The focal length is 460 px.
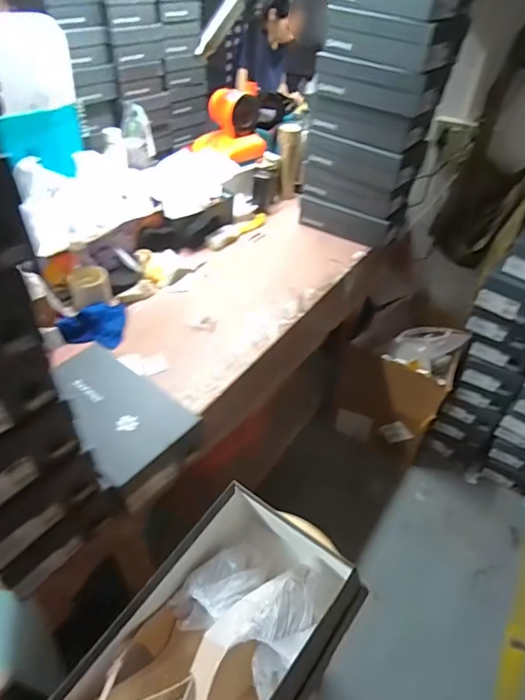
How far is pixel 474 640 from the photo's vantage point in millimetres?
1282

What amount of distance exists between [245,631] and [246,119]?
1.493 m

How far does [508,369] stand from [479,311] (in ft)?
0.651

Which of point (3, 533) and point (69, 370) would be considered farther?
point (69, 370)

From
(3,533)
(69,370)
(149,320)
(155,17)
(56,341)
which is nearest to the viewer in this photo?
(3,533)

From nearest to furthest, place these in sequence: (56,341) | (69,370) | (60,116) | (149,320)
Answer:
(69,370)
(56,341)
(149,320)
(60,116)

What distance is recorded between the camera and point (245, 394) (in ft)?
3.392

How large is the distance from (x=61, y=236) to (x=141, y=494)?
2.402 ft

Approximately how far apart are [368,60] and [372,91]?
2.76 inches

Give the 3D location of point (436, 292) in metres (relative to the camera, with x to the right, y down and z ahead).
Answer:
(0.599, -0.199, 1.592)

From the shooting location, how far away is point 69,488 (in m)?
0.635

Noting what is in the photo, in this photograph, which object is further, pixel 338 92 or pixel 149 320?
pixel 338 92

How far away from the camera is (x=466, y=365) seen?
1.430 meters

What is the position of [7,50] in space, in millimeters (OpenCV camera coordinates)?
(-593, -698, 1072)

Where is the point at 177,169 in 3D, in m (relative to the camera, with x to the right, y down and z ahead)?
(-0.270, -0.575, 1.471)

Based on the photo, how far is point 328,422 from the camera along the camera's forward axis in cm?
172.1

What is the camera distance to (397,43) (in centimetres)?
108.8

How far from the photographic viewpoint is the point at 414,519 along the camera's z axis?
145.9 cm

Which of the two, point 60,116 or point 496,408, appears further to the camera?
point 496,408

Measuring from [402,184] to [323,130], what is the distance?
0.886 feet

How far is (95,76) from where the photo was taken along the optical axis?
141.6 cm

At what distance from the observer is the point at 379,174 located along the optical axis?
1.276 metres

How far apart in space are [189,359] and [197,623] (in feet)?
2.063
